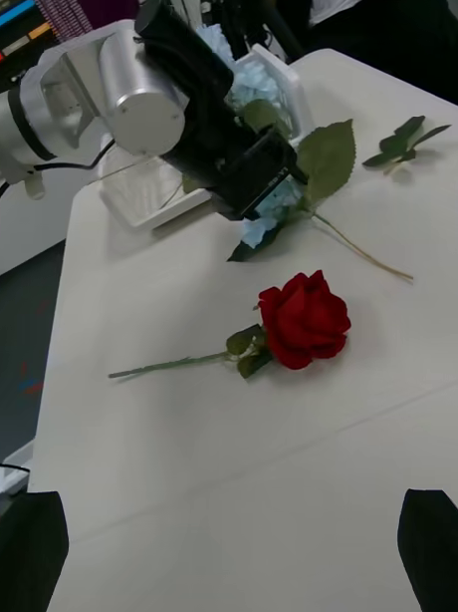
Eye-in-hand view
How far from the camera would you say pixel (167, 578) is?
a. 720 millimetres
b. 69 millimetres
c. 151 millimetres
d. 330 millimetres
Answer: d
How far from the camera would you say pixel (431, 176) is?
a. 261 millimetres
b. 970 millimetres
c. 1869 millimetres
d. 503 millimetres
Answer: d
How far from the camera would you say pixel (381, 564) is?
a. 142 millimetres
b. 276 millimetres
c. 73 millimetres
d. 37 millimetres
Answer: b
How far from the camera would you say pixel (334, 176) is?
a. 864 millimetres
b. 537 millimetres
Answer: b
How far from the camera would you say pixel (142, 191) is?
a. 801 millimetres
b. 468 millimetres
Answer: a
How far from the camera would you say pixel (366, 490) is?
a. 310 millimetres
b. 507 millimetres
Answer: a
